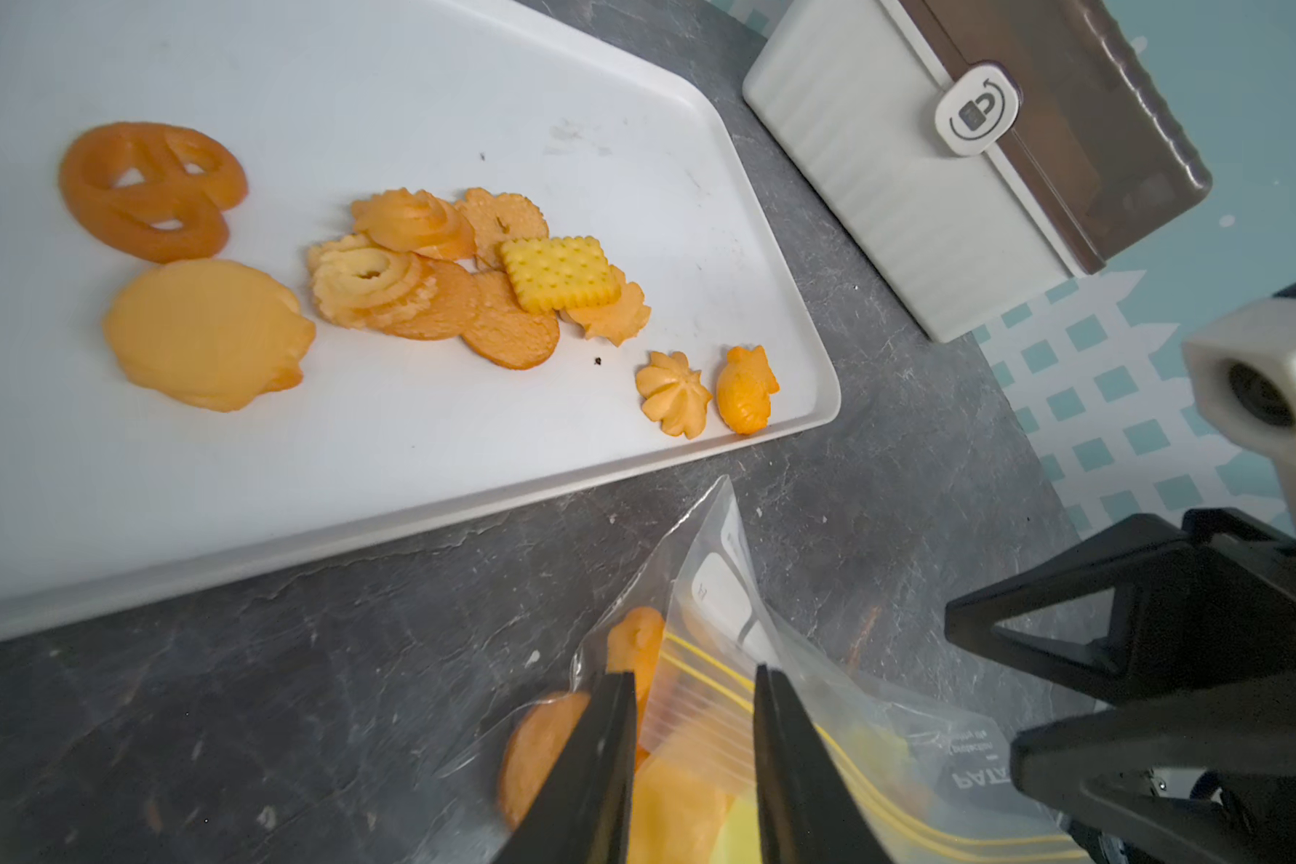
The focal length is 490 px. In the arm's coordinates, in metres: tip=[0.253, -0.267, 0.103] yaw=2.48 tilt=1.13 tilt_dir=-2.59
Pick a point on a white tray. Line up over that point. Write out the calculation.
White tray: at (148, 498)
Where the gripper would land: (528, 715)
Gap right in the image ≈ -0.107 m
Gap up in the image ≈ 0.043 m
Image right, in the arm's axes = (cos(yaw), sin(yaw)) = (cos(2.48), sin(2.48)) = (-0.789, 0.614)
Image up, in the arm's axes = (-sin(yaw), cos(yaw)) = (-0.614, -0.789)
Move = gap right · image right + gap up · image up = -0.107 · (-0.789, 0.614) + 0.043 · (-0.614, -0.789) = (0.058, -0.100) m
New position = tip + move = (0.253, -0.267) + (0.058, -0.100) = (0.311, -0.367) m
Distance to move = √(0.058² + (-0.100)²) = 0.116 m
Lined up before the move (within 0.02 m)? 0.116 ≥ 0.02, so no
